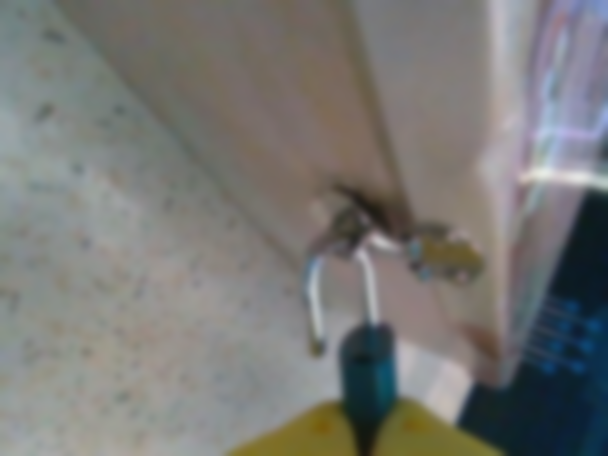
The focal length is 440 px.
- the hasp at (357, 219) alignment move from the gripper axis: Left: 0.1 inches, up: 1.6 inches.
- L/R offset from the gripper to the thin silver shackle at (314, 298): Left: 0.4 inches.
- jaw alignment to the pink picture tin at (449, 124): Right: 0.4 inches, up: 2.5 inches.
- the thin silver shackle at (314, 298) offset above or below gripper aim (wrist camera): Up: 1.1 inches.
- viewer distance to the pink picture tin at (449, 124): 2.3 inches.
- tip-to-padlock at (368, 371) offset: Right: 0.0 inches, up: 0.7 inches, back: 0.1 inches.
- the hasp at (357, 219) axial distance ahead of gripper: 0.6 inches.
